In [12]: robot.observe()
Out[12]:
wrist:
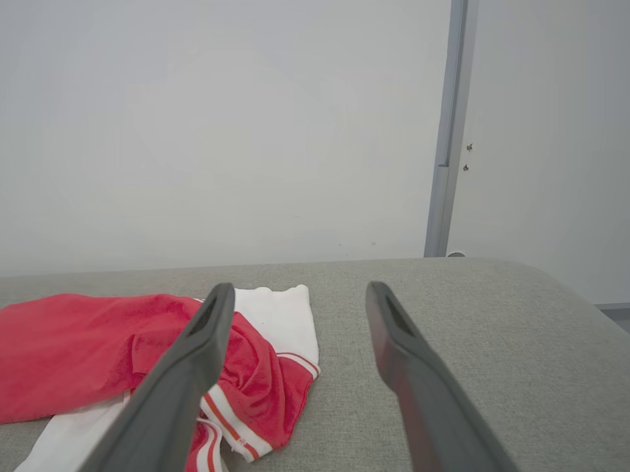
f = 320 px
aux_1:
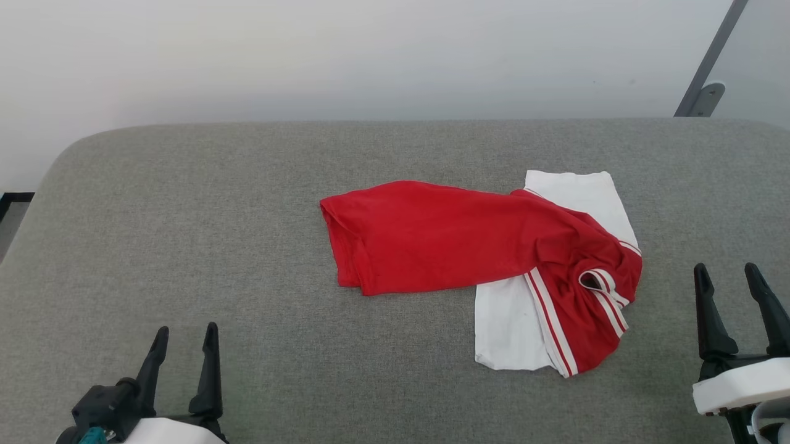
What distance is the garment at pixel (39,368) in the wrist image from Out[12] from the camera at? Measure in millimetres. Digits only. 248
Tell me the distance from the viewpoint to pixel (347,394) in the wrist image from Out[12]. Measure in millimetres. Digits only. 256
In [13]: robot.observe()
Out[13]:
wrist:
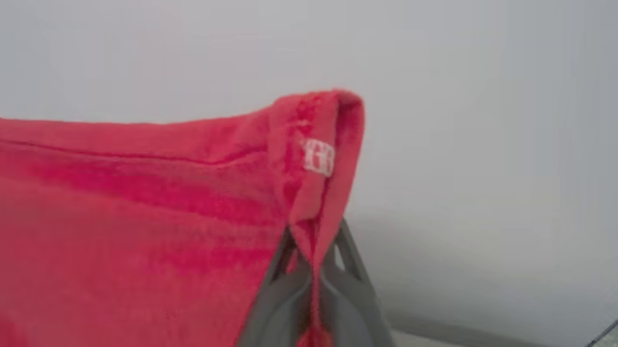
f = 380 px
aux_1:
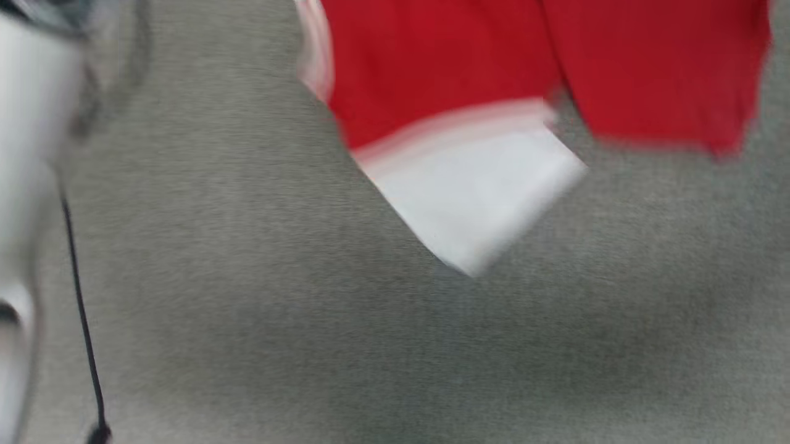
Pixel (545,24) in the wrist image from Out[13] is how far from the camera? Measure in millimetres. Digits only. 223
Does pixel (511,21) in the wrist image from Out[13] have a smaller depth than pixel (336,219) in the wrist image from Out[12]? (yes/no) yes
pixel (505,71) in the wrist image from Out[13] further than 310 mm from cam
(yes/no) no
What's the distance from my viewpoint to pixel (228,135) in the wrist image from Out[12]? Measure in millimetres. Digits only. 536
